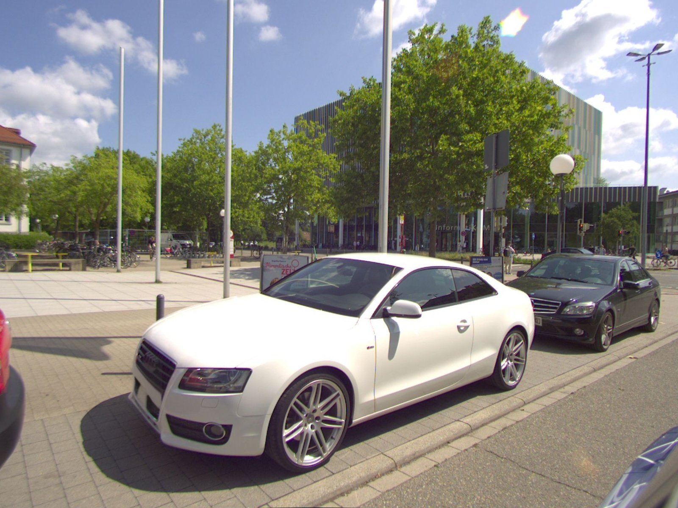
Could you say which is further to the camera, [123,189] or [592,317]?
[123,189]

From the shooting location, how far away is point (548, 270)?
347 inches

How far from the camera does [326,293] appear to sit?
4.86 meters

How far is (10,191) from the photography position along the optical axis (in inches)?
743

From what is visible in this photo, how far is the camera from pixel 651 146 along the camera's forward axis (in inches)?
1172

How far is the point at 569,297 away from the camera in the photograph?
7.16 meters

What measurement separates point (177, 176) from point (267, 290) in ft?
134

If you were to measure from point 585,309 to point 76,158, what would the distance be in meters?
25.2

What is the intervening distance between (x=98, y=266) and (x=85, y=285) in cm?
849

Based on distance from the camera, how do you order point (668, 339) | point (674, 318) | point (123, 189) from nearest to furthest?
point (668, 339) → point (674, 318) → point (123, 189)

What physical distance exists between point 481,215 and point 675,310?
49.5 metres

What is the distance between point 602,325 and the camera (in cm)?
640

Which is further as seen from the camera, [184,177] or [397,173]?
[184,177]

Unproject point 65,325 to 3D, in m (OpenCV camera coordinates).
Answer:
(-4.68, 1.18, 6.92)

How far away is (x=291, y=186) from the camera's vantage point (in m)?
29.2

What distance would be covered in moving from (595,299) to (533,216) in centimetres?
6816

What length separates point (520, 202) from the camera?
19978 mm

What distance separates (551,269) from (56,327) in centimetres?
909

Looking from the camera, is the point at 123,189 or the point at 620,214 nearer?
the point at 123,189

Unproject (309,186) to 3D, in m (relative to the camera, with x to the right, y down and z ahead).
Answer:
(-2.31, -5.12, 32.87)

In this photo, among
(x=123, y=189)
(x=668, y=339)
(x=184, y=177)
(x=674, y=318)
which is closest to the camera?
(x=668, y=339)

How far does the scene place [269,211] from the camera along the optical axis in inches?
1267

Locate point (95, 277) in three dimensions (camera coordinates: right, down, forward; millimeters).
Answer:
(-9491, 894, 15843)
